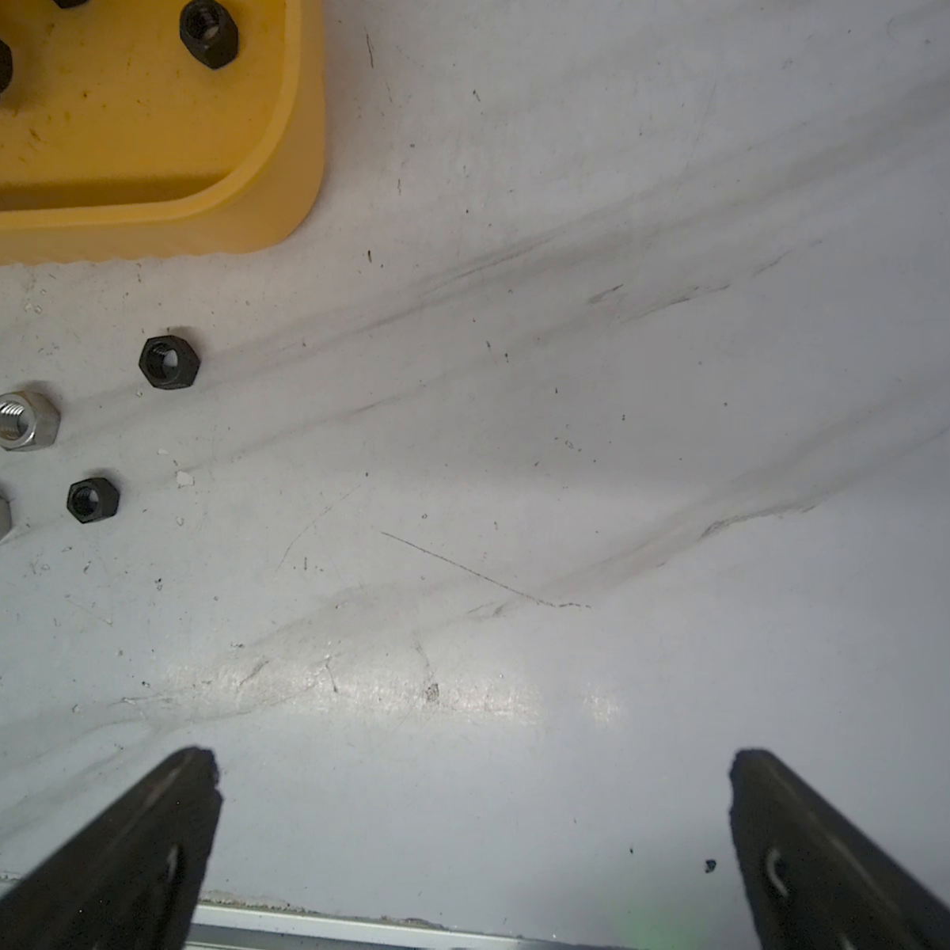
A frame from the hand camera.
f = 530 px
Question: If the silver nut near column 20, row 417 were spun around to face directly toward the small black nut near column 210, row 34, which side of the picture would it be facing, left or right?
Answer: Right

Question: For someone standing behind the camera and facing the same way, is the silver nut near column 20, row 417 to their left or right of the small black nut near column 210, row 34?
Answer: Left

